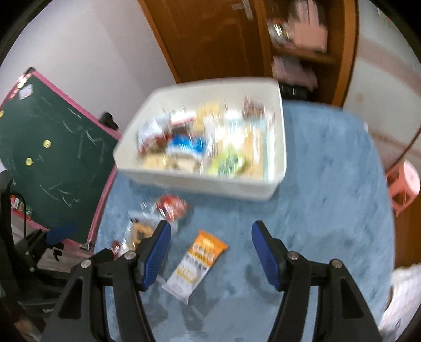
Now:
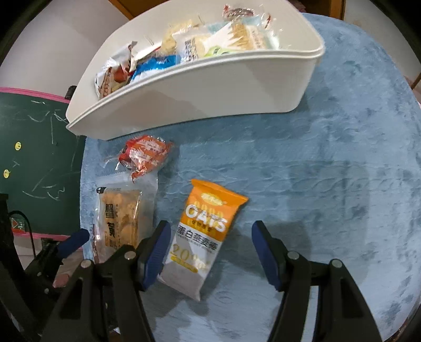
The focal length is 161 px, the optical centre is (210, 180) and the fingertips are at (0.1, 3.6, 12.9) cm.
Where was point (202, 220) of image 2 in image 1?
[200, 253]
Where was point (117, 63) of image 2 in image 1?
[160, 130]
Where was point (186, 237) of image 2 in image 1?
[190, 262]
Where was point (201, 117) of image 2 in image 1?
[210, 195]
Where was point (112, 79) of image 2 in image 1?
[154, 141]
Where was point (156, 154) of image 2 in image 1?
[181, 211]
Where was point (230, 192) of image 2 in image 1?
[219, 241]
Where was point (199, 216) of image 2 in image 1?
[199, 250]
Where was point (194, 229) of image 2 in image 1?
[195, 257]
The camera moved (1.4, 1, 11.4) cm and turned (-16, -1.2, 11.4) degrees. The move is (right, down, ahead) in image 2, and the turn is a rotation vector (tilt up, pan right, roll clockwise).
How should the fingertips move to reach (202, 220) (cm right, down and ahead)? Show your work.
Same point in image 1: (200, 253)
Lens distortion: too large to triangulate
Depth by eye ≈ 13.5 cm
Right of the camera = (x - centre x) * depth / focal length = (202 - 210) * 13.5 / 161 = -0.7 cm
Down from the camera = (y - centre y) * depth / focal length = (220 - 180) * 13.5 / 161 = 3.4 cm
Offset = (right, down, depth) - fingertips = (-0.7, 3.4, 13.5) - (0.1, 3.6, 12.9) = (-0.8, -0.2, 0.6) cm
Between the fingers? maybe
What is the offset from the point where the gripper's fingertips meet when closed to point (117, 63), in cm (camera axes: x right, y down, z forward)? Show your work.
Same point in image 1: (160, 130)
Lens distortion: too large to triangulate
Depth by eye ≈ 16.2 cm
Right of the camera ≈ -13.9 cm
Down from the camera ≈ -17.6 cm
Offset = (right, down, depth) - fingertips = (-13.9, -17.6, 16.2) - (0.1, 3.6, 12.9) = (-14.0, -21.2, 3.3) cm
Between the fingers? no
